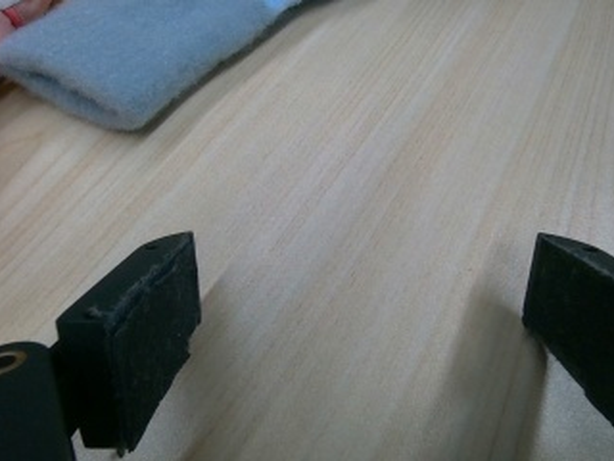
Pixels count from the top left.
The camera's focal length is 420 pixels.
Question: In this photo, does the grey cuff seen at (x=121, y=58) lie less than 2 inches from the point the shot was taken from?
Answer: No

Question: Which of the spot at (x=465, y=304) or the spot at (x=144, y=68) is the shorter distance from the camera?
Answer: The spot at (x=465, y=304) is in front.

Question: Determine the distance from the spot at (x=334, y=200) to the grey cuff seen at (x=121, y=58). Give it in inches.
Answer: Estimated: 3.0 inches.

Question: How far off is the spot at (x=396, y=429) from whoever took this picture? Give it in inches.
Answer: 3.6 inches.

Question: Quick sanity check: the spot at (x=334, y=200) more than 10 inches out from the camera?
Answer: No

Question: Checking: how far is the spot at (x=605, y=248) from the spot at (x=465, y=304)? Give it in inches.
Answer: It comes to 1.7 inches.

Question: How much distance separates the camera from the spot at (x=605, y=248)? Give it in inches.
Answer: 4.3 inches or so.

